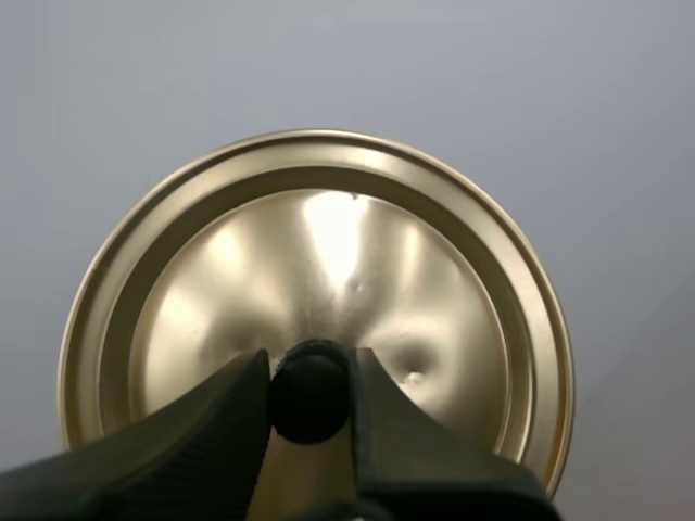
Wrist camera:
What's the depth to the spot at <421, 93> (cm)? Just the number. 37.0
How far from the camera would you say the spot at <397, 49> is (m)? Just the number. 0.362
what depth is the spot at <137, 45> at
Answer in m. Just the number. 0.375
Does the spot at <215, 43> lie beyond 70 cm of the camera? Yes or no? No.
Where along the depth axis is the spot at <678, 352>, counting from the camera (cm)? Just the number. 45.1
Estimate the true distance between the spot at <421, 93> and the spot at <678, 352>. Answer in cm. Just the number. 38.9
